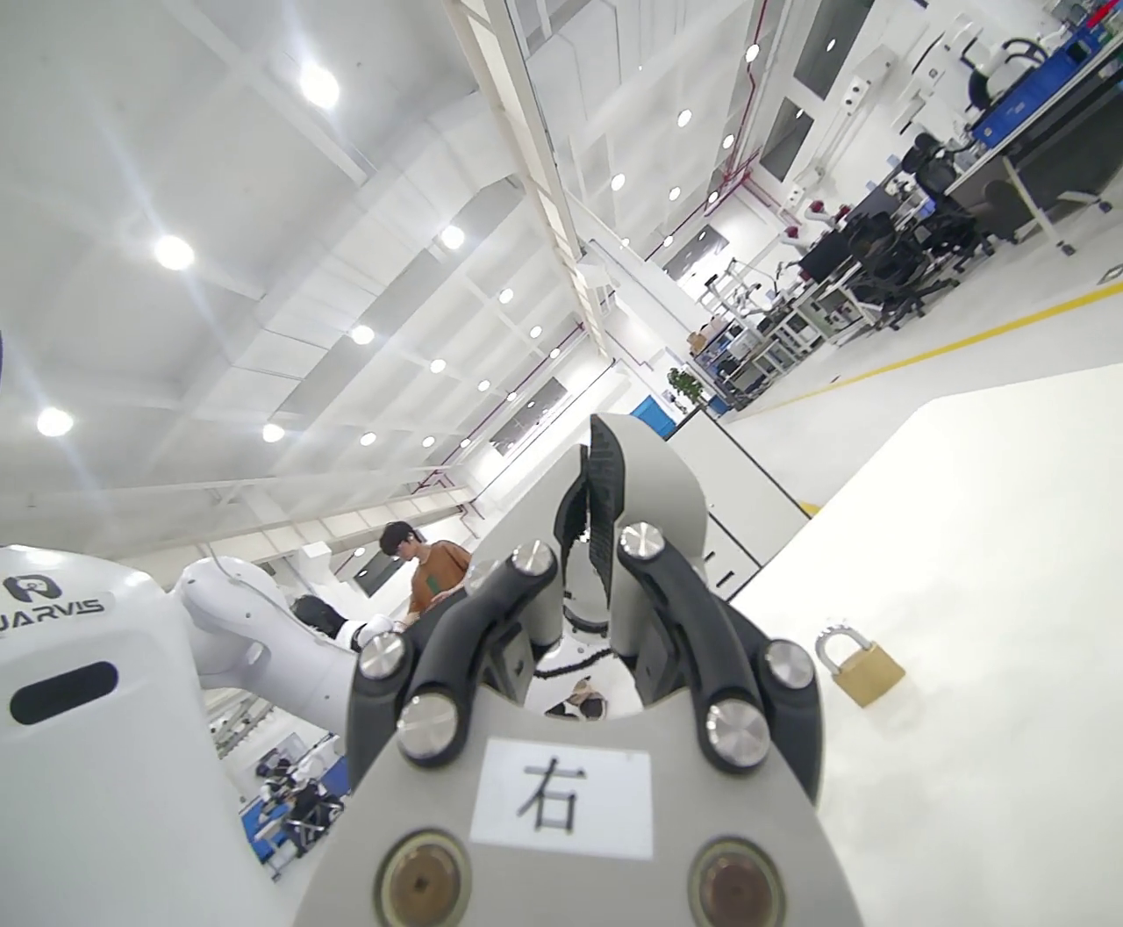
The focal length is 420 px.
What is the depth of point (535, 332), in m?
5.856
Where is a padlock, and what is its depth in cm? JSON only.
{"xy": [867, 674], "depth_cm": 31.0}
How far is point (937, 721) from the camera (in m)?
0.259
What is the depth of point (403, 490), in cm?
602.0
